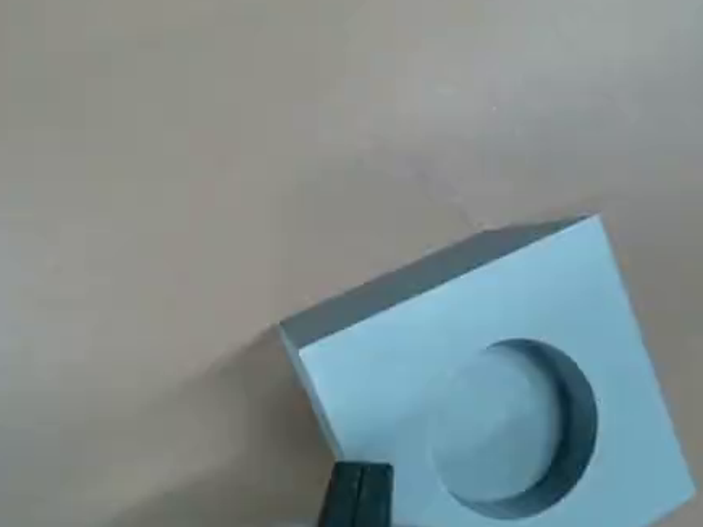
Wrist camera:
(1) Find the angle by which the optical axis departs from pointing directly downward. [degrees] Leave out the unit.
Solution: 9
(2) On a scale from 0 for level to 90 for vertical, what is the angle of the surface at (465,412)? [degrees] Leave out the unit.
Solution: 3
